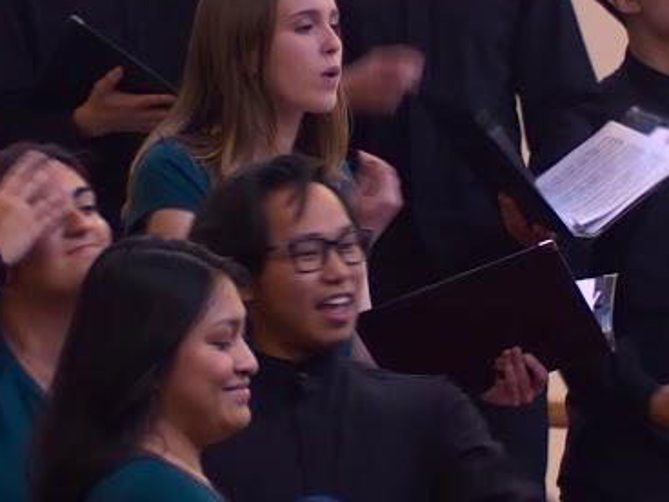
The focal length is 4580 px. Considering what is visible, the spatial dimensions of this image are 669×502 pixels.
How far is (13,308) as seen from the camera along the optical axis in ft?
18.3

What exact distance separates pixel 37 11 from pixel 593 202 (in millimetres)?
1104

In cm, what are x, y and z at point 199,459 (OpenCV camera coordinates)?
(-15, 23, 512)

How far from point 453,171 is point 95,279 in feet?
7.03

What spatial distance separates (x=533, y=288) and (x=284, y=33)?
0.69m

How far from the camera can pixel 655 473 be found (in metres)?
6.99

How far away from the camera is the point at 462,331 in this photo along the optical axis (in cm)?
600

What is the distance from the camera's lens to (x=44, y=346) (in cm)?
557

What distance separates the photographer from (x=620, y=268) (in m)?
7.18

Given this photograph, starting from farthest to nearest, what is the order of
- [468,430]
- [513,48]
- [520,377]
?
[513,48] > [520,377] > [468,430]

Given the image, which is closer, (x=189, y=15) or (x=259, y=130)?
(x=259, y=130)

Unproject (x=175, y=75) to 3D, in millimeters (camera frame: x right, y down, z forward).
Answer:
(-259, -286, 7468)

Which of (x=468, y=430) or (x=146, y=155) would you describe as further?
(x=146, y=155)

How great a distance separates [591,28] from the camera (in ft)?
34.0

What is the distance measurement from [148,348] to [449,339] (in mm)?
1137

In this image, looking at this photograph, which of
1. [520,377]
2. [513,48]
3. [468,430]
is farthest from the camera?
[513,48]

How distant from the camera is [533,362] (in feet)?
20.3

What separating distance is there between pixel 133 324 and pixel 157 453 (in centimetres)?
18

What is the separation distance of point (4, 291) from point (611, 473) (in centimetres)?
171

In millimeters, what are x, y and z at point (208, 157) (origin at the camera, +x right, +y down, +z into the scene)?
(-172, -127, 6228)

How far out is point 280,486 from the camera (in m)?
5.28

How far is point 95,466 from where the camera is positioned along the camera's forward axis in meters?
4.79

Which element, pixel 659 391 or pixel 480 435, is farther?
pixel 659 391
